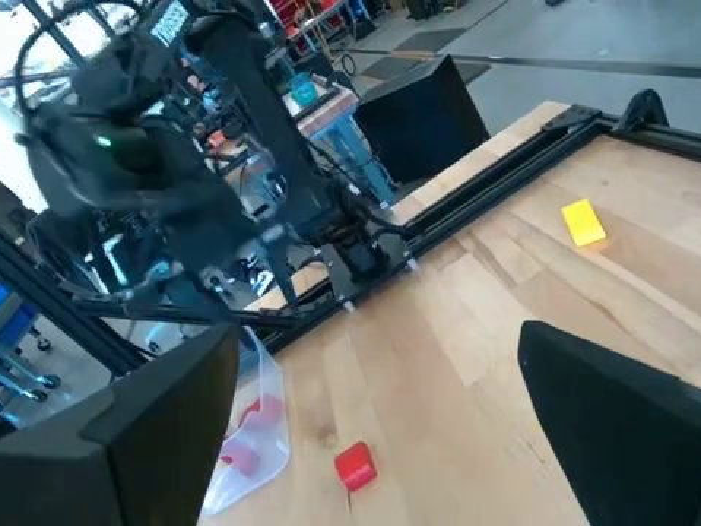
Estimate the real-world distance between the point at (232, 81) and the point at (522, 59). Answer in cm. It's about 360.9 cm.
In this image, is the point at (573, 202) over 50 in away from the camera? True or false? False.
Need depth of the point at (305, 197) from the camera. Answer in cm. Maybe 43.2 cm.
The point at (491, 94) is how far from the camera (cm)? Somewhere near 327.9 cm.
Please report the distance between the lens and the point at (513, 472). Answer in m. Roughly 0.367 m from the viewpoint.
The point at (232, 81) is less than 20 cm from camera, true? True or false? False.
